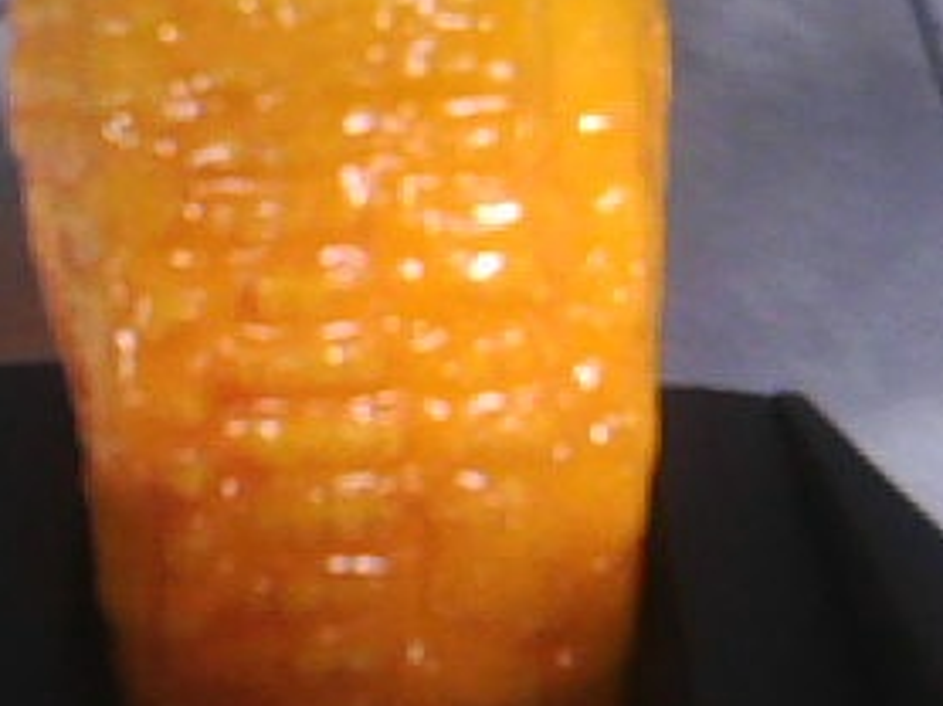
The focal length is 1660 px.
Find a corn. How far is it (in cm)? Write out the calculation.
Pixel: (337, 69)
Endpoints: (69, 366), (656, 366)
Size in the image = 656 - 69 = 587 px
Real size ≈ 3.5 cm
Distance from the camera = focal length * real size / size in the image = 1660 * 3.5 / 587 = 9.9 cm
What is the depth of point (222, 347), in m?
0.090
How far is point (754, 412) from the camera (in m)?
0.109
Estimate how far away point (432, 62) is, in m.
0.091
